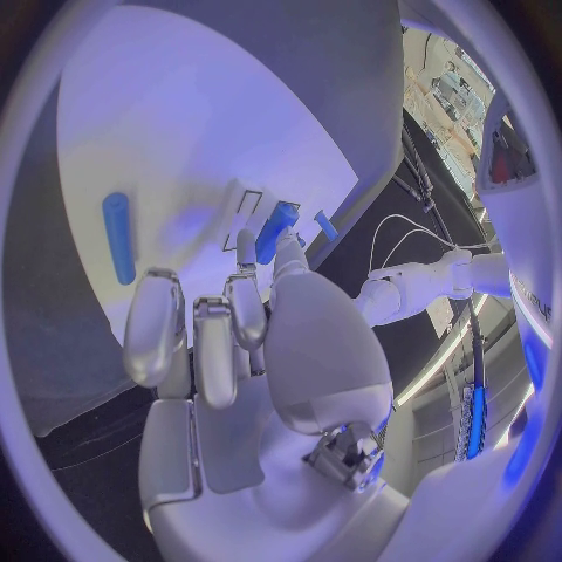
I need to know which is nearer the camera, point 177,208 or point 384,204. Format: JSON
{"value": "point 177,208"}

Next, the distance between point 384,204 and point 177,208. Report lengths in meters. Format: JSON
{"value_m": 0.765}

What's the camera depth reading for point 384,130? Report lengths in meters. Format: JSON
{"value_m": 0.191}

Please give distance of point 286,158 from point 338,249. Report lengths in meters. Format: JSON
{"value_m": 0.714}

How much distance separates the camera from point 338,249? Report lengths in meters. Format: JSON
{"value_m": 0.766}

